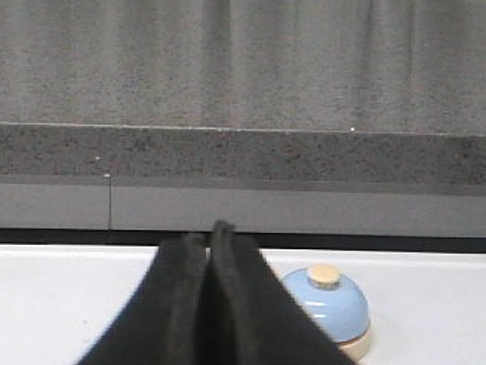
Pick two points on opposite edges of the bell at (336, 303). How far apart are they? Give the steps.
Real size ≈ 5.6 cm
Edge pixels: (303, 268), (369, 338)
Apparent size = √((369 - 303)² + (338 - 268)²) = 96 px
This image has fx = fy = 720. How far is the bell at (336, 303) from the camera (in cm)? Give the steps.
Distance = focal length · real size / apparent size = 720 · 5.6 / 96 = 42.0 cm
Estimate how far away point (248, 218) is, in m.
0.55
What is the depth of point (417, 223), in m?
0.54
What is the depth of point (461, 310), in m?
0.48
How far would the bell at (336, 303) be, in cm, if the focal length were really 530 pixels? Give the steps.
Distance = focal length · real size / apparent size = 530 · 5.6 / 96 = 30.9 cm
